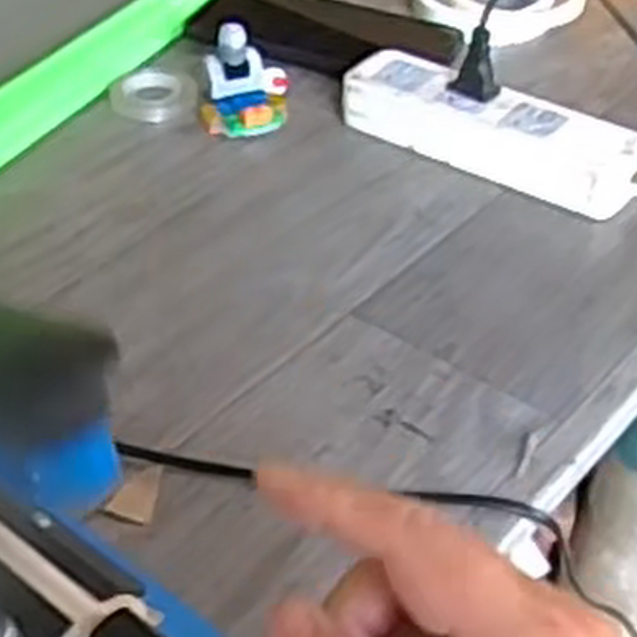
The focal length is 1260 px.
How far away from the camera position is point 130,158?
2.281ft

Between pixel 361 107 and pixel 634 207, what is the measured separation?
160 mm

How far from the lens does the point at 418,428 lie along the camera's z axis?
53.5 centimetres

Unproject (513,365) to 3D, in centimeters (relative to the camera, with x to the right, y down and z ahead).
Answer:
(8.8, 2.2, 57.1)

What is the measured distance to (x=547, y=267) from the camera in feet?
2.06

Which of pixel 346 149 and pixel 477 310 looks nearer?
pixel 477 310

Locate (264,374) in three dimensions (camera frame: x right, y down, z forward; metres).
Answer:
(-0.024, 0.025, 0.566)

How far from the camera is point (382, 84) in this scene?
2.314 ft

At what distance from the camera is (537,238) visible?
646 mm

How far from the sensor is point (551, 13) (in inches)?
31.92

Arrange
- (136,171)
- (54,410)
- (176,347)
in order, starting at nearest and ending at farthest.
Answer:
(54,410) < (176,347) < (136,171)

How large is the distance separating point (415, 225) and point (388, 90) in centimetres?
9.4

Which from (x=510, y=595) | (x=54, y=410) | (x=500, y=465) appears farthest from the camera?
(x=500, y=465)

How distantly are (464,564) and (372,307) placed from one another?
0.34 metres

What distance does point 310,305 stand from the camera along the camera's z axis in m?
0.60

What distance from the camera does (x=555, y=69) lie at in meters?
0.77

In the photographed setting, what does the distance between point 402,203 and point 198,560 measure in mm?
252

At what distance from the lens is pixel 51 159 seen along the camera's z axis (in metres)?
0.69

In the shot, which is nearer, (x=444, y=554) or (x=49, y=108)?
(x=444, y=554)

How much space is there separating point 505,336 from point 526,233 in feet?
0.27

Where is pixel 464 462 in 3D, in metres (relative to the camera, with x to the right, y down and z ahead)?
(0.060, 0.060, 0.521)

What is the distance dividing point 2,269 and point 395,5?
356mm

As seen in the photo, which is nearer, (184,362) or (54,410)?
(54,410)
